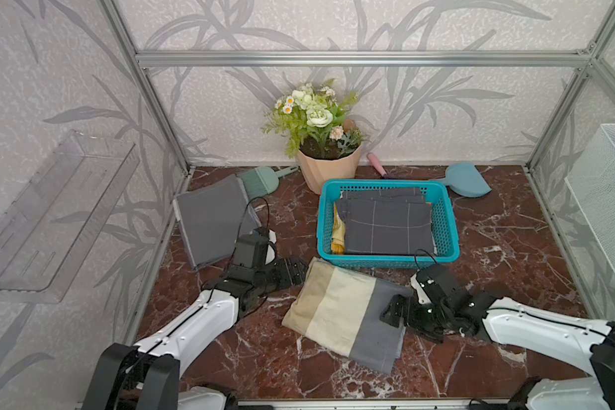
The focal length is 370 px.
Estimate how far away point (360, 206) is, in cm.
103.9
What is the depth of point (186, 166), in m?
1.247
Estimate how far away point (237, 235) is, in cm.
69.9
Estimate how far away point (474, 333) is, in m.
0.632
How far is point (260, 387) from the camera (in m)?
0.804
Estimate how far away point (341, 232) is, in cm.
100.7
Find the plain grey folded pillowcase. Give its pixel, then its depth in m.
(220, 207), 1.103 m
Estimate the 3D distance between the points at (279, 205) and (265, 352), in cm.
43.7
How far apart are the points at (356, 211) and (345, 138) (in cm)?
21.4
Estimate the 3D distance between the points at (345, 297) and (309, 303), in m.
0.093
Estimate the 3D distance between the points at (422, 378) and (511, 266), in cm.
39.5
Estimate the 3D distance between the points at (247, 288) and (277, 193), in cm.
54.7
